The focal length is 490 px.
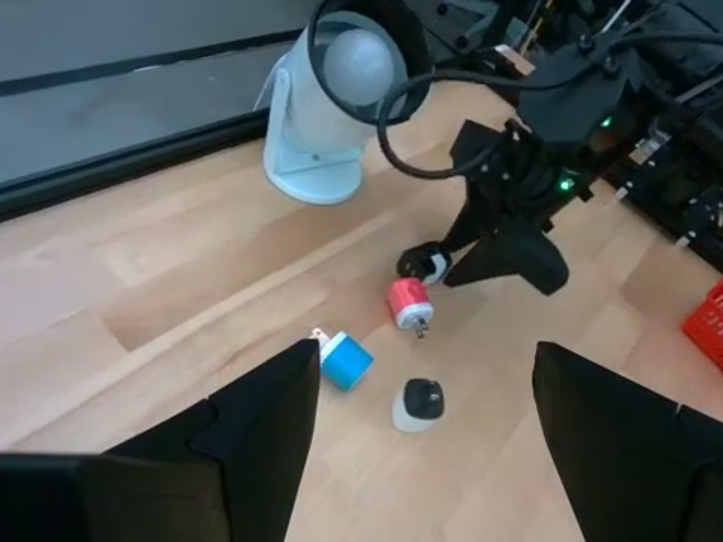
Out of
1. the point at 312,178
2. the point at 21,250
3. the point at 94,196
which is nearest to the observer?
the point at 21,250

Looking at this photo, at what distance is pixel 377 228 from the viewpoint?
502mm

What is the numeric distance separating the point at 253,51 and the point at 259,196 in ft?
6.58

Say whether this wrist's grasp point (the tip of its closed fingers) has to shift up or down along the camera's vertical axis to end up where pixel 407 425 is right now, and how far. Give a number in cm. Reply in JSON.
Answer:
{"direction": "down", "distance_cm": 9.7}

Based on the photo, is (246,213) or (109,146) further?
(109,146)

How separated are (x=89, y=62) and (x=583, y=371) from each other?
7.137 ft

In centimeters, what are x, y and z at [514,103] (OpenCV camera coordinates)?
(24.4, -26.7, 76.8)

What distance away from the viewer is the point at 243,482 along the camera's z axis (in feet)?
0.21

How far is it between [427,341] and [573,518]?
18.2cm

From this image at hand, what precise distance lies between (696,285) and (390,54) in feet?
1.73

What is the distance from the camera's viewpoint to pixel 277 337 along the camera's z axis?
389 millimetres

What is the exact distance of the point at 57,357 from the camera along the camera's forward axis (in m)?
0.33

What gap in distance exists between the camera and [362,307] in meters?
0.43

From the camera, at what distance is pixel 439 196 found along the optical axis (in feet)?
1.86

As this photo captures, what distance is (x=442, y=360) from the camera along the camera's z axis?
16.81 inches

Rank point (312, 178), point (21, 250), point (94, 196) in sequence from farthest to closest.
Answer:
point (312, 178) > point (94, 196) > point (21, 250)

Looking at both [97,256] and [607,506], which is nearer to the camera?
[607,506]

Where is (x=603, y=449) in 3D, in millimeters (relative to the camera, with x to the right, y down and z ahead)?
(39, 29, 76)

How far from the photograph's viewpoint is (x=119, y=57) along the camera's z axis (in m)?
1.90

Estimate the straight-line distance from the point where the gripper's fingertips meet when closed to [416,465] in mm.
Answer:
283

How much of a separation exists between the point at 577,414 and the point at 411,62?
15.17 inches

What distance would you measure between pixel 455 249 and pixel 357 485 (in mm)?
234

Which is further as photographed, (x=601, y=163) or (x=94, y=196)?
(x=94, y=196)

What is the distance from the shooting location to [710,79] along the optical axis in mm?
334

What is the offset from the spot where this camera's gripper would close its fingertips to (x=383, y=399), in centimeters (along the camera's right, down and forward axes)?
(0.3, 8.2, 27.7)

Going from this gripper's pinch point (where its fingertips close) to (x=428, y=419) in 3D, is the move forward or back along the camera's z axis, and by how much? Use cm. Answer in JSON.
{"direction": "forward", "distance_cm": 24.6}

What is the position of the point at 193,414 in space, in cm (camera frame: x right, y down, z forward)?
(-2.4, 2.0, 7.0)
